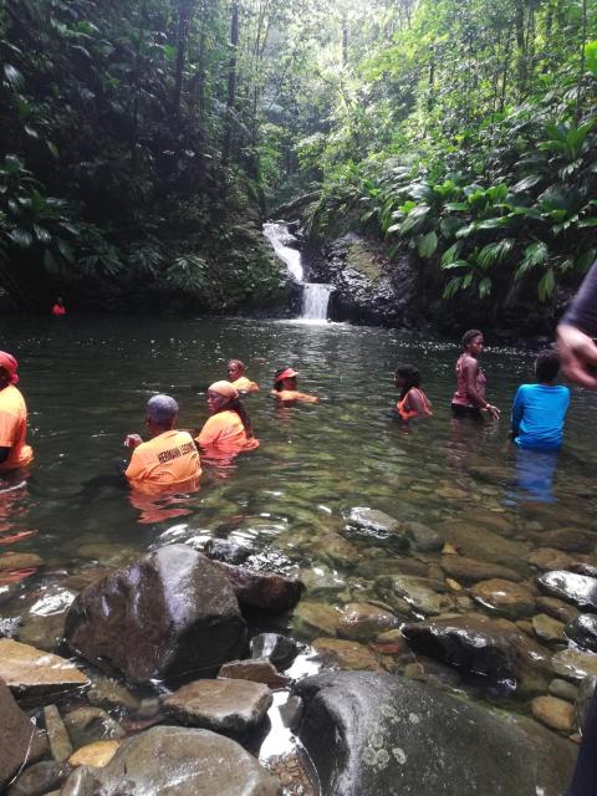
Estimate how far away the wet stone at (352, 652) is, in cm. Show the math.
Edge pixels: (313, 648), (379, 659)
Real size ~ 34.1 cm
Size in the image = sqrt((379 - 313)**2 + (659 - 648)**2) = 67 px
Focal length ~ 540 px
Depth = focal length * real size / size in the image = 540 * 34.1 / 67 = 274.8 cm
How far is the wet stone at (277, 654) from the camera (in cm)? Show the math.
Edge pixels: (251, 639), (295, 658)
Real size ~ 24.1 cm
Size in the image = sqrt((295 - 251)**2 + (658 - 639)**2) = 48 px
Depth = focal length * real size / size in the image = 540 * 24.1 / 48 = 271.1 cm
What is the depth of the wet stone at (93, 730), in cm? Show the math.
Edge pixels: (68, 736), (120, 724)
Real size ~ 21.7 cm
Size in the image = sqrt((120 - 68)**2 + (736 - 724)**2) = 53 px
Depth = focal length * real size / size in the image = 540 * 21.7 / 53 = 221.1 cm
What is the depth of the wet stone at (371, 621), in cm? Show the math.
Edge pixels: (339, 618), (398, 626)
Real size ~ 33.9 cm
Size in the image = sqrt((398 - 339)**2 + (626 - 618)**2) = 60 px
Depth = focal length * real size / size in the image = 540 * 33.9 / 60 = 305.1 cm
